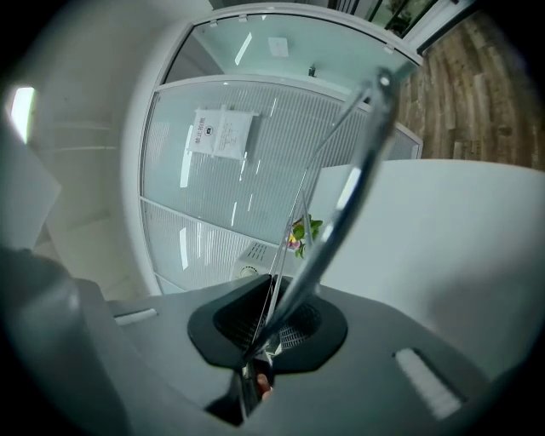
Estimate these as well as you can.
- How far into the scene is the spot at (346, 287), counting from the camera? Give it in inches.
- About 9.0 in.
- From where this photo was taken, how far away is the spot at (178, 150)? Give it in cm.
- About 80.2 cm.
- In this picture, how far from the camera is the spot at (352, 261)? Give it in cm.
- About 23.8 cm.
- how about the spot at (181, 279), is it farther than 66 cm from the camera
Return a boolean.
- True
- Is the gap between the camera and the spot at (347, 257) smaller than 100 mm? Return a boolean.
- False
